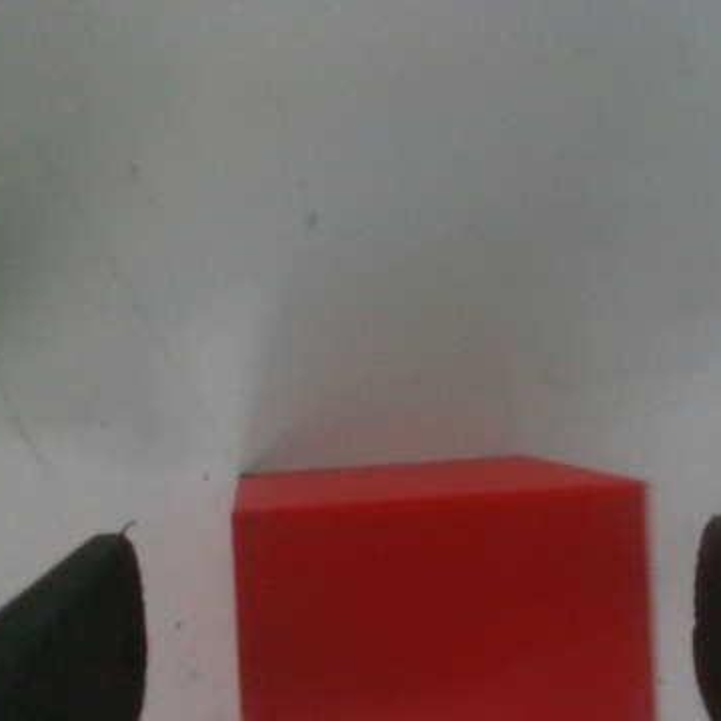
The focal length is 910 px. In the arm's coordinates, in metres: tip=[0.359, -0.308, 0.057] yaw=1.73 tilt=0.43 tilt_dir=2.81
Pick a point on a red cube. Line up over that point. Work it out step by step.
Red cube: at (439, 591)
Where the gripper would land: (418, 597)
Offset right in the image ≈ 0.000 m
Offset up in the image ≈ 0.003 m
Image right, in the arm's axes = (cos(yaw), sin(yaw)) = (cos(1.73), sin(1.73)) = (-0.159, 0.987)
Image up, in the arm's axes = (-sin(yaw), cos(yaw)) = (-0.987, -0.159)
Move = offset right × image right + offset up × image up = 0.000 × (-0.159, 0.987) + 0.003 × (-0.987, -0.159) = (-0.003, 0.000) m
Goal = tip + move = (0.359, -0.308) + (-0.003, 0.000) = (0.356, -0.308) m
Length of the move = √((-0.003)² + 0.000²) = 0.003 m
Already lined up (within 0.02 m)? 0.003 < 0.02, so yes
